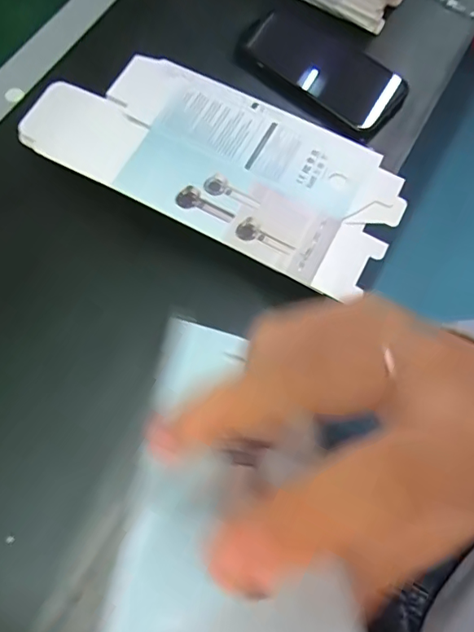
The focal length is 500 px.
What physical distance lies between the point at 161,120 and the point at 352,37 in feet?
0.767

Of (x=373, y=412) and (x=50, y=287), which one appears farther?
(x=50, y=287)

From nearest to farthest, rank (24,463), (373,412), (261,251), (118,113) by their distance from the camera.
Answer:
1. (373,412)
2. (261,251)
3. (118,113)
4. (24,463)

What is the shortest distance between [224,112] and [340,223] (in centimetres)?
12.9

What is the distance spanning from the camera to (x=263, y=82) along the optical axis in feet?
1.483

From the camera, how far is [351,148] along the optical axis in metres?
0.391

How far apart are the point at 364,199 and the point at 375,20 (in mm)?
207

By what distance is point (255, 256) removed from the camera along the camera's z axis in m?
0.355

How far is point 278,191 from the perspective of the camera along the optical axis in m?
0.372

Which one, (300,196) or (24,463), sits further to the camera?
(24,463)

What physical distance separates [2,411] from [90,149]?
0.252 meters

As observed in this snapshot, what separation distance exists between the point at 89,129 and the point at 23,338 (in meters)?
0.205

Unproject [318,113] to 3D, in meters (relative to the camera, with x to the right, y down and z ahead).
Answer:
(0.070, -0.175, 0.436)

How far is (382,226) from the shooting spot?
372 mm

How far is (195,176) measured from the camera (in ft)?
1.224

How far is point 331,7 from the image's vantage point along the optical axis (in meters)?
0.478

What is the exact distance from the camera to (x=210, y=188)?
0.371m

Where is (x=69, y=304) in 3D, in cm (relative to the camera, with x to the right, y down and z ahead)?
(-15.8, -1.1, 47.3)

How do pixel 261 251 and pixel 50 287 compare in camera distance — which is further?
pixel 50 287

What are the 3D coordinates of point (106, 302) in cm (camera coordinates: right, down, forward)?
(-12.2, -1.3, 47.1)

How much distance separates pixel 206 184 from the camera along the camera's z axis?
37.2 centimetres

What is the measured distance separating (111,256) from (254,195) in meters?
0.160

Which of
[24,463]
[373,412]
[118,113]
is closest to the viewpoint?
[373,412]
